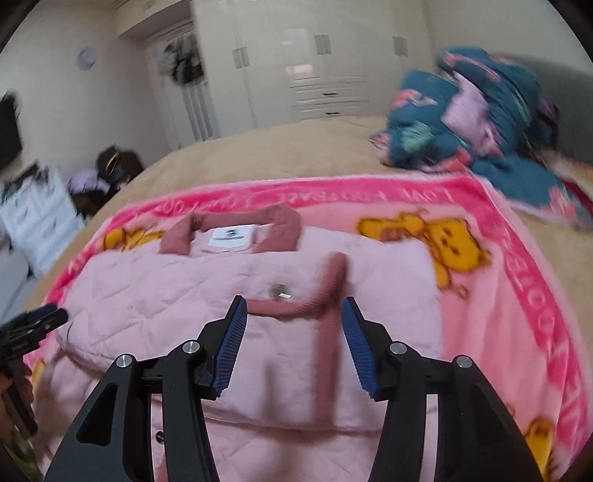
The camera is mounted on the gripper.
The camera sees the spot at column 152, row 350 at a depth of 0.17 m.
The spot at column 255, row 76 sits 1.90 m from the camera.
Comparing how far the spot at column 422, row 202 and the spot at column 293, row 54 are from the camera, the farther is the spot at column 293, row 54.
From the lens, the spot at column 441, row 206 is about 0.41 m away.
